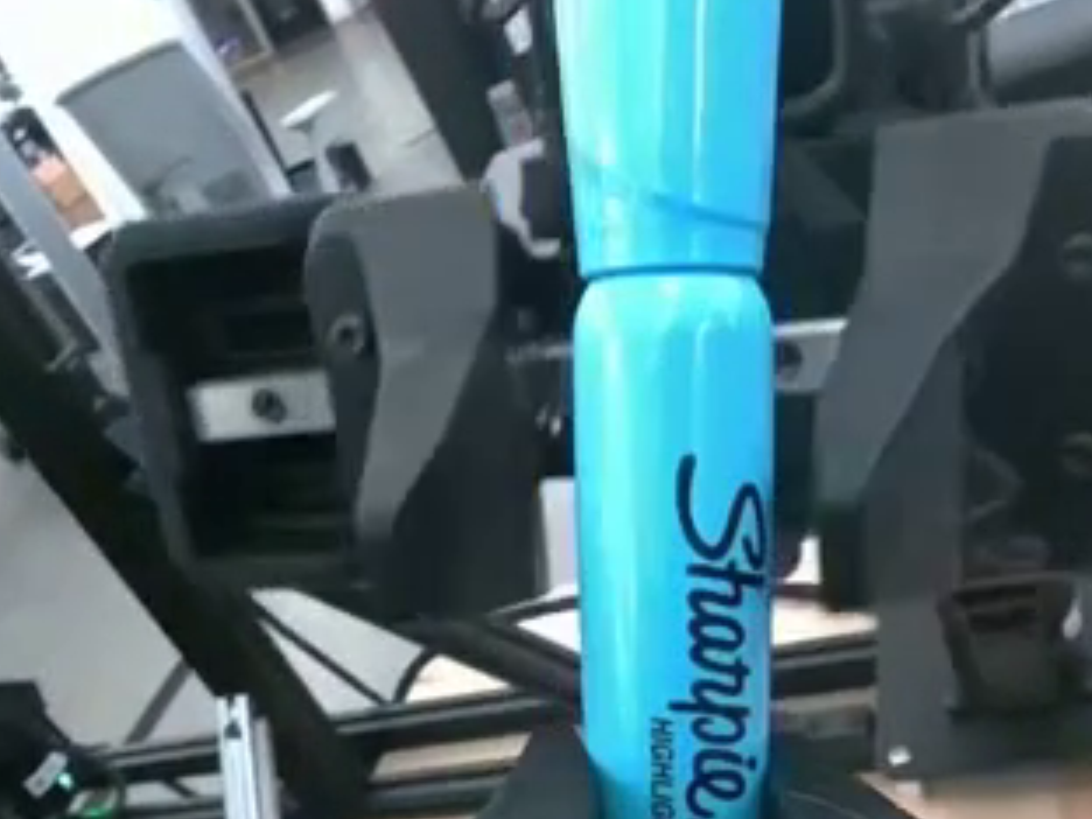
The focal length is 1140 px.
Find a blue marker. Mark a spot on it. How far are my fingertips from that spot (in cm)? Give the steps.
Where the fingertips would meet: pixel (675, 767), depth ≈ 10.9 cm
Blue marker: pixel (666, 12), depth ≈ 8.4 cm
Forward = object depth − fingertip depth = 8.4 − 10.9 = -2.5 cm
Right of the fingertips ≈ -0.3 cm
Down from the fingertips ≈ -6.1 cm
Total distance = √(forward² + right² + down²) = √((-2.5)² + (-0.3)² + (-6.1)²) = 6.6 cm
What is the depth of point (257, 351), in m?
0.18
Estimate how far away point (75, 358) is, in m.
0.47
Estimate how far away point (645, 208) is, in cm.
8.7
